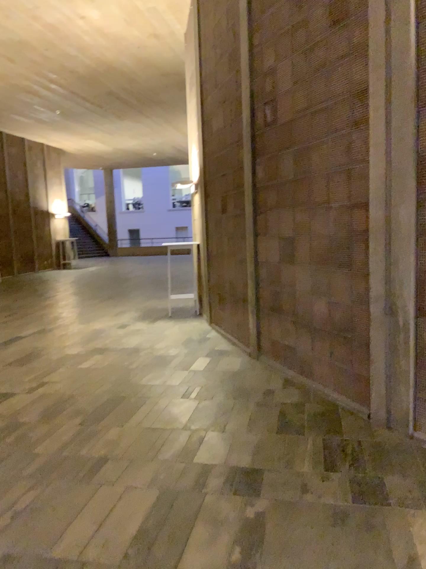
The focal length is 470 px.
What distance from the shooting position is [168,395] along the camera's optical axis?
4.02 m

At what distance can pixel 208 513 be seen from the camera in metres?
2.36

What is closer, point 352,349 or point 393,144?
point 393,144

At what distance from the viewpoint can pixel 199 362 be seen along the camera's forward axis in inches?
195

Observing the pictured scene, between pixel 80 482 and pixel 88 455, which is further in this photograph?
pixel 88 455

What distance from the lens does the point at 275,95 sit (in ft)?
14.4

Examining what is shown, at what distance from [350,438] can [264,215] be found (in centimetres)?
241

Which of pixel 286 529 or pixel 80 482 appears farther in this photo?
pixel 80 482

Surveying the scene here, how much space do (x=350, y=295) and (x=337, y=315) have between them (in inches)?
9.6

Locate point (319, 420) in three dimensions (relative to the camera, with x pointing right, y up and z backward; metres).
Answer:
(0.78, -1.03, -3.43)

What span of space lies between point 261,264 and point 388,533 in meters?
3.07

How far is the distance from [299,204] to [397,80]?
1381 millimetres

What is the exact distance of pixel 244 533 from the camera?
2203 millimetres

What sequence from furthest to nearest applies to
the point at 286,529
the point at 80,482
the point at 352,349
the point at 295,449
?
the point at 352,349
the point at 295,449
the point at 80,482
the point at 286,529

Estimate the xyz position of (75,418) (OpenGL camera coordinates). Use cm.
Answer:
(-105, -107, -363)

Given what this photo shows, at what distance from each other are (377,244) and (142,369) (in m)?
2.67

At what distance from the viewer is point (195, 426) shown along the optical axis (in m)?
3.39

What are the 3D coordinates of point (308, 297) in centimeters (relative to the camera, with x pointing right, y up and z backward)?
(84, -17, -410)

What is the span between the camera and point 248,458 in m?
2.91

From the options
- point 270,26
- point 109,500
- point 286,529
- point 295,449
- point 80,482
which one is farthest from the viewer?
point 270,26

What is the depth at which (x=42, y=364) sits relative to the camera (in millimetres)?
4988

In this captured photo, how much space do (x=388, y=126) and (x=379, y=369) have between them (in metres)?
1.61

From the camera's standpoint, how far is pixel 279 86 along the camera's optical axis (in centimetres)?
428
